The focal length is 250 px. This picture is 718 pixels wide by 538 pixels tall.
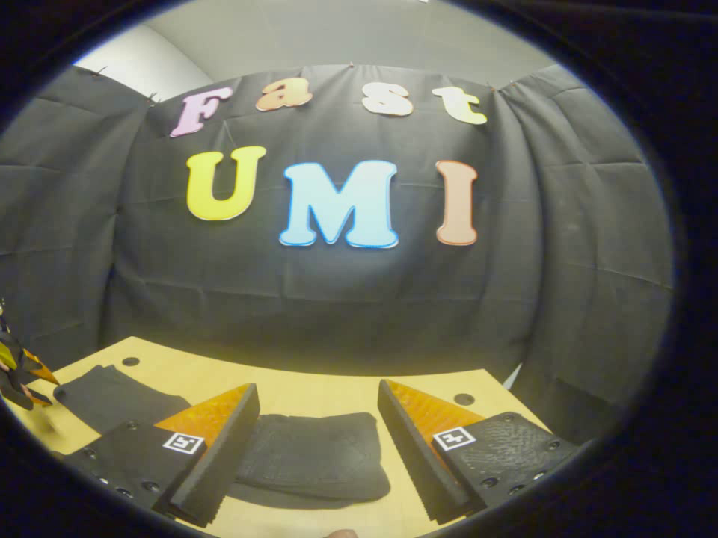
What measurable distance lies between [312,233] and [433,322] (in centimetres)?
50.9

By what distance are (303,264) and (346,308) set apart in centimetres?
20.6

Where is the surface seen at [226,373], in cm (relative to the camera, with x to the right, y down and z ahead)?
(-32.6, 30.6, 48.9)

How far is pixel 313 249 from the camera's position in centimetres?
73.1

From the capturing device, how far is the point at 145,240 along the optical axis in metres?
0.692

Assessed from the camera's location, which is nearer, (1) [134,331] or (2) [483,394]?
(2) [483,394]

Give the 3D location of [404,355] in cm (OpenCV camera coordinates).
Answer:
(16.2, 32.6, 75.4)

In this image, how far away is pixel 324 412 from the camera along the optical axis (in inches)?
15.97

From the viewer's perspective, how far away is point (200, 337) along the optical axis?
27.96 inches

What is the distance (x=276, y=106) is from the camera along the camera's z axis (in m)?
0.709

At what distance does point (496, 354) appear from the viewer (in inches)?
29.25

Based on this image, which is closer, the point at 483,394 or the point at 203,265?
the point at 483,394

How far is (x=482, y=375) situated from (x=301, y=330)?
0.608 meters

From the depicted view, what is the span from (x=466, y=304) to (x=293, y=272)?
22.88 inches

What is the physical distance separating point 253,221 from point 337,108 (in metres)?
0.583

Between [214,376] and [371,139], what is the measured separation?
0.942 meters

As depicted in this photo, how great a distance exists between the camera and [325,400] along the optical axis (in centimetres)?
45.6

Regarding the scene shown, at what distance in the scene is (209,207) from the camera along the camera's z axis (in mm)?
718

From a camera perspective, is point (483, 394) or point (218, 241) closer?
point (483, 394)

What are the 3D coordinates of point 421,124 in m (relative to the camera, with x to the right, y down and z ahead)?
(0.256, -0.596, 0.711)

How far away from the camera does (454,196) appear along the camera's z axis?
0.715 m
